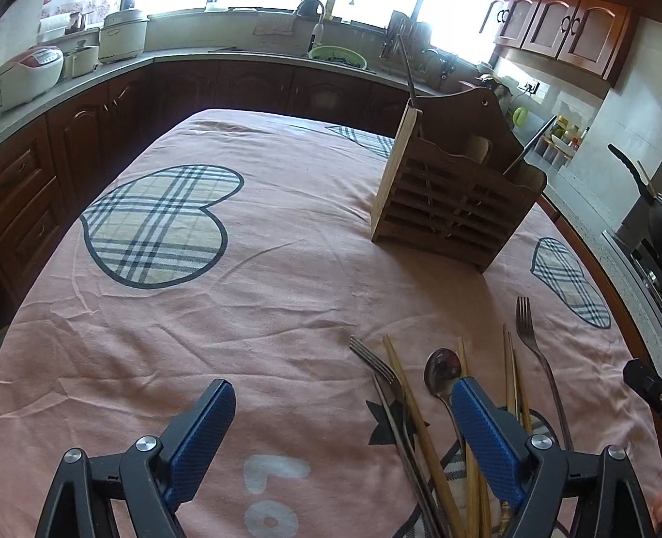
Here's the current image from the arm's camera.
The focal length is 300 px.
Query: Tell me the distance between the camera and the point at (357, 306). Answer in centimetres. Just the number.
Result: 24
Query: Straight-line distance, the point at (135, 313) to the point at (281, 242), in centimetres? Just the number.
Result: 14
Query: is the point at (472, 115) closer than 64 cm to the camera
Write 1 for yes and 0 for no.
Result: 1
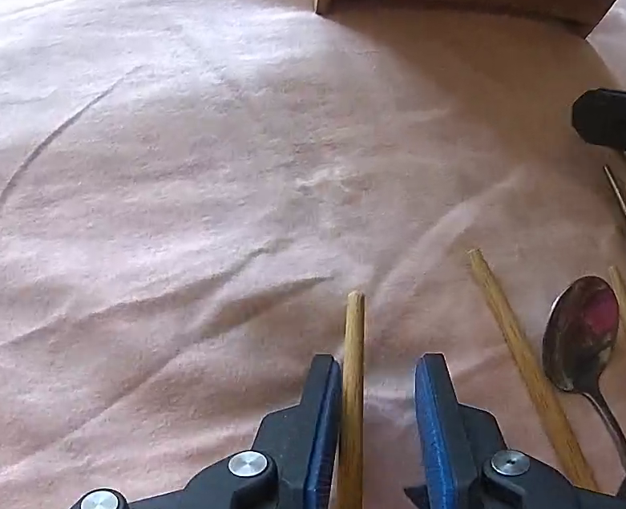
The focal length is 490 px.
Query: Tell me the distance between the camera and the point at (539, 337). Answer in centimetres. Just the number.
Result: 14
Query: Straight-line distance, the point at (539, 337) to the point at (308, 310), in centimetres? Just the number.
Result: 7
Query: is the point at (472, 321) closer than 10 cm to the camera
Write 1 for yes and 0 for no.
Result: 0
